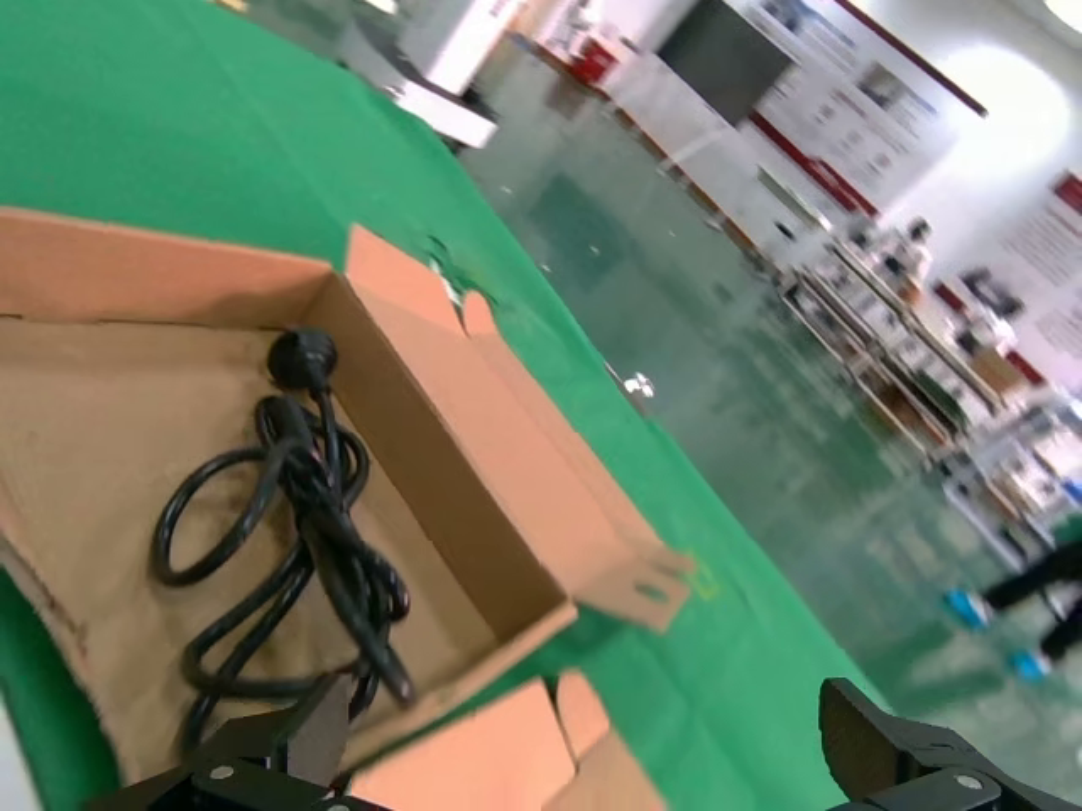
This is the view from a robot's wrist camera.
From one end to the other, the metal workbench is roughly 1.99 m.
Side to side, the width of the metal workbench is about 0.76 m.
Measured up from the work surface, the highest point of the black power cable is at 0.06 m.
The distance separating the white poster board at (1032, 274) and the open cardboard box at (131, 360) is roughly 6.63 m.
